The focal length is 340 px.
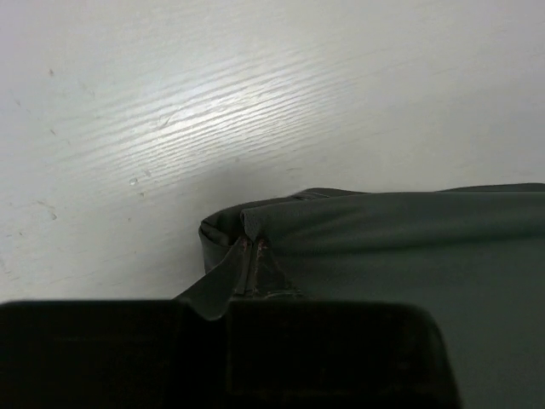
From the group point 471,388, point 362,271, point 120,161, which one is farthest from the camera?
point 471,388

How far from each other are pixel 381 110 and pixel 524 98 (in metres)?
0.087

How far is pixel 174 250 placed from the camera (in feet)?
0.566

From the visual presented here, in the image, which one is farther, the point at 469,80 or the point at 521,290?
the point at 521,290

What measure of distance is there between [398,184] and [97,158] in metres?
0.158

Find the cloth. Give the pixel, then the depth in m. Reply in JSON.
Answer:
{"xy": [409, 247], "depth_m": 0.189}

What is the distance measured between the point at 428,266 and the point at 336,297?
58 millimetres

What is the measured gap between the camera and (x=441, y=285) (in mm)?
199

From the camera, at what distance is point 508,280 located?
0.667 ft

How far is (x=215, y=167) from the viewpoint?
169 millimetres

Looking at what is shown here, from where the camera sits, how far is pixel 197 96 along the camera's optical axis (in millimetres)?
164

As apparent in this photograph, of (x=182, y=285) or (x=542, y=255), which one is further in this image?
(x=542, y=255)

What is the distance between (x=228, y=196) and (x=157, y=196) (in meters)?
0.036

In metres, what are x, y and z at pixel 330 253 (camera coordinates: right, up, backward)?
(0.035, -0.025, -0.181)

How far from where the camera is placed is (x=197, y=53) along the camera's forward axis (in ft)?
0.528

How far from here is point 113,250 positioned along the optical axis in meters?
0.168

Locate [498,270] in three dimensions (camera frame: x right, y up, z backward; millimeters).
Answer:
(141, -38, -201)

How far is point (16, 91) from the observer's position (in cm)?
15.2
